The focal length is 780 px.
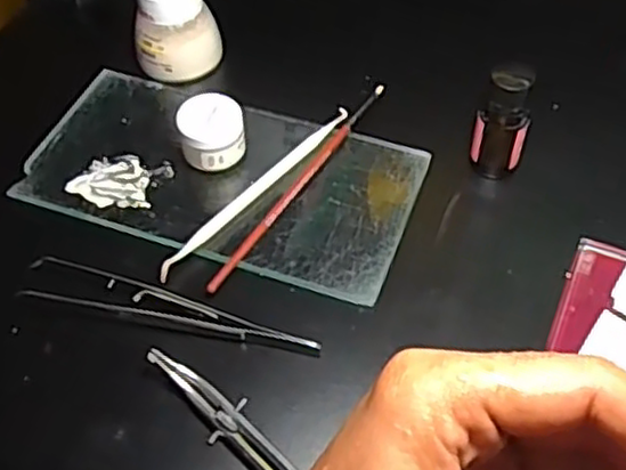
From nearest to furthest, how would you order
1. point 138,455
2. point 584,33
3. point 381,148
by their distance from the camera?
point 138,455 → point 381,148 → point 584,33

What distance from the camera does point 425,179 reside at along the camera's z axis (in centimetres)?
40.8

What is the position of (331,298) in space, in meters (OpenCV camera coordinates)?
(0.008, 0.029, 0.362)

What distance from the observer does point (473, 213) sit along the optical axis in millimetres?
395

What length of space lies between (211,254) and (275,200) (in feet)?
0.143

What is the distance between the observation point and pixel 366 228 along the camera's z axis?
0.385 m

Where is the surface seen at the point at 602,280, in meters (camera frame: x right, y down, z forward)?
(0.130, 0.020, 0.350)

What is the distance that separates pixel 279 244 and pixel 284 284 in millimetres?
22

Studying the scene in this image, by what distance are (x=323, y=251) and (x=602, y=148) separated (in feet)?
0.546

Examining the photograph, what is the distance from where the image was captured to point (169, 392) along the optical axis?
1.089ft

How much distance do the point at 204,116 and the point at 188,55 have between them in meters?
0.077

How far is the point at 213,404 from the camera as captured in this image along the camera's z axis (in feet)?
1.065

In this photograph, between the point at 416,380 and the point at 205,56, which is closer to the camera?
the point at 416,380

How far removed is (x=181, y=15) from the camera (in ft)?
1.434

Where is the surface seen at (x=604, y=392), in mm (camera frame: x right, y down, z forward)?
(70, 38, 186)

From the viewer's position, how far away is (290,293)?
1.197 feet

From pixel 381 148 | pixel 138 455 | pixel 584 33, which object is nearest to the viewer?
pixel 138 455

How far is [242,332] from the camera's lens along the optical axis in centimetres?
34.4

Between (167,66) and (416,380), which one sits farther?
(167,66)

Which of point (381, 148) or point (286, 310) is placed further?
point (381, 148)

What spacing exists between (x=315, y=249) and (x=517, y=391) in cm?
19.8

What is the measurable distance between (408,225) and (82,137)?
0.184 metres

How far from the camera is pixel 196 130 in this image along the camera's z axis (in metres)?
0.392
